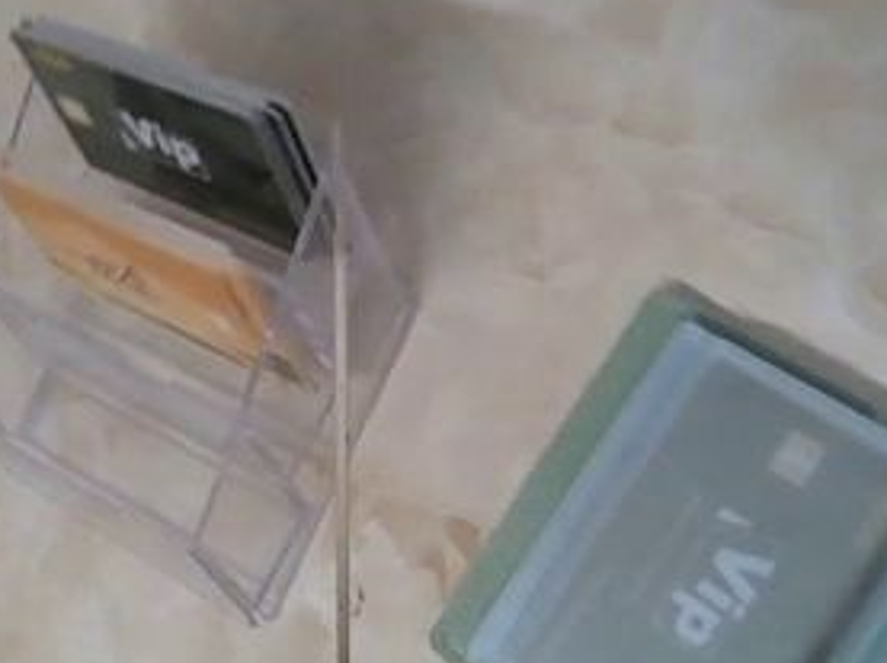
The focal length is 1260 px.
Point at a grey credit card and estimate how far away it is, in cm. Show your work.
Pixel: (693, 594)
Endpoints: (577, 483), (837, 658)
Apparent span = sqrt((837 - 577)**2 + (658 - 483)**2) = 313 px
Physical span ~ 6.7 cm
Depth = focal length * physical span / apparent span = 1260 * 6.7 / 313 = 27.0 cm
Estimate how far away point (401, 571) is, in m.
0.321
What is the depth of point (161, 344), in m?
0.372
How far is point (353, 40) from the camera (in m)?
0.374
